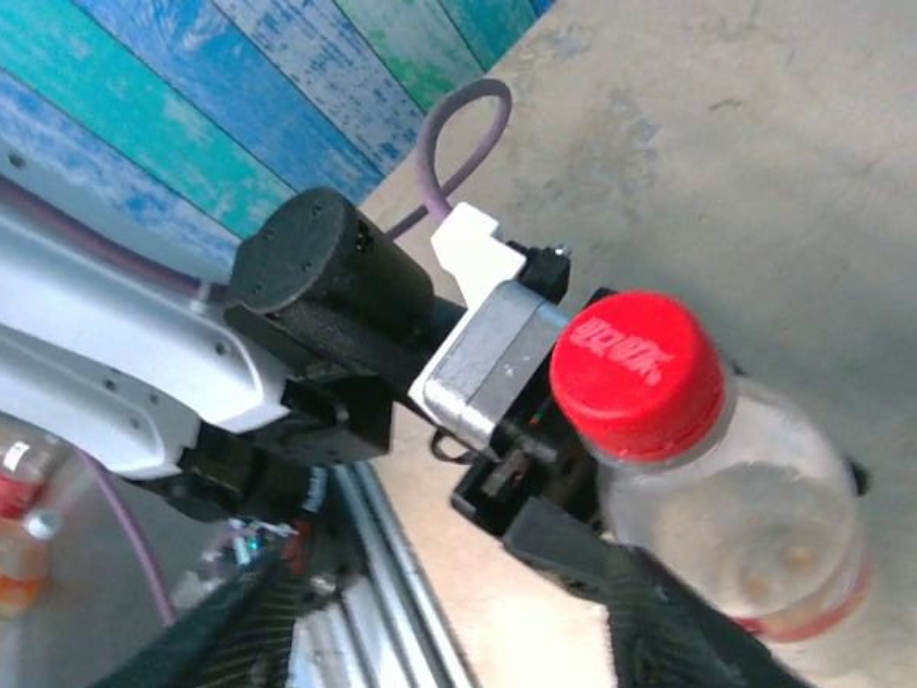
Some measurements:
Query: Would a gripper entering from the left border of the photo reach the bottle at (747, 523) sooner than one entering from the right border? Answer in JSON.
Result: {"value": "no"}
Query: In a Cartesian frame with y pointing up over the image, would subtracting the y of the bottle at (747, 523) from the y of the cap at (635, 375) give a negative or positive number? Answer in JSON.
Result: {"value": "positive"}
Query: Scanning the camera image from right to left, does the bottle at (747, 523) show up later than the gripper? Answer in JSON.
Result: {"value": "no"}
